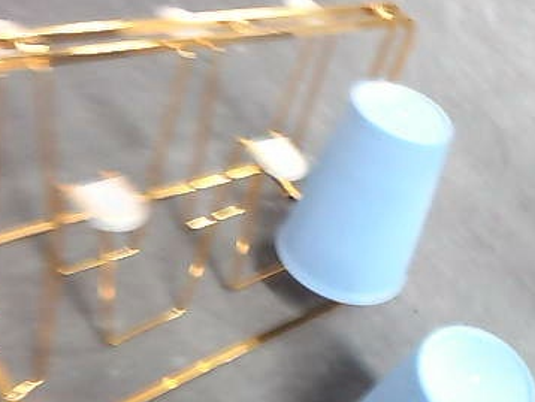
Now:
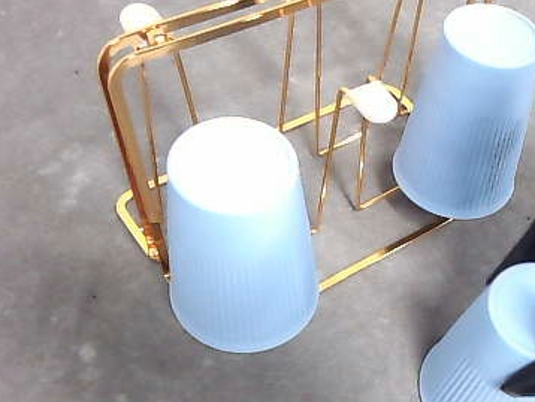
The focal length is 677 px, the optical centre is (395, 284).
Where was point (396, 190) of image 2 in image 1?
[279, 272]
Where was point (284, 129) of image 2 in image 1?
[152, 197]
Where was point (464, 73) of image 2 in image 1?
[371, 145]
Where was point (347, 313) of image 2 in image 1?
out of view
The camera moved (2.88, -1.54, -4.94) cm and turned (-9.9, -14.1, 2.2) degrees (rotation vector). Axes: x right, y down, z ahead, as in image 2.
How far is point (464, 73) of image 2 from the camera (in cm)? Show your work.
In image 1: (371, 145)
Lens distortion: small
Corrected for the turn = (371, 145) rotated by (9.9, 14.1, -2.2) degrees = (535, 10)
Shift in x = 535 - 464 = 71 px
Pixels from centre = 535 - 395 = 140 px
Depth = (focal length * move right - pixels from centre * move ahead) / shift = (677 * 2.88 - 140 * (-4.94)) / 71 = (1949.76 - (-691.6)) / 71 = 2641.36 / 71 = 37.2 cm
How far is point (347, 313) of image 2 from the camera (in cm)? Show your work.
In image 1: out of view, so can't triangulate
Estimated depth ~ 44.3 cm
